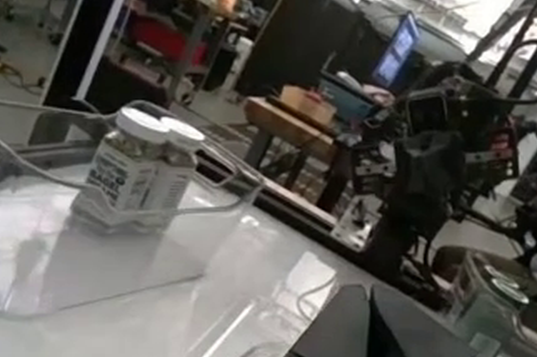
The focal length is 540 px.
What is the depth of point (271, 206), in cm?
80.1
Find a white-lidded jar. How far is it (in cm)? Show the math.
Position in the image: (124, 169)
Edge pixels: (101, 223), (148, 115)
Size in pixels = √((148 - 101)² + (223 - 115)²) = 118 px
True size ≈ 10.9 cm
Distance from the camera = focal length · true size / size in pixels = 540 · 10.9 / 118 = 49.9 cm
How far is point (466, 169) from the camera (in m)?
0.599
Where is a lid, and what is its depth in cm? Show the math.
Position in the image: (139, 124)
Edge pixels: (117, 116), (165, 134)
Size in pixels = √((165 - 117)² + (134 - 116)²) = 51 px
True size ≈ 4.5 cm
Distance from the camera = focal length · true size / size in pixels = 540 · 4.5 / 51 = 47.6 cm
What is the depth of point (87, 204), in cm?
49.2
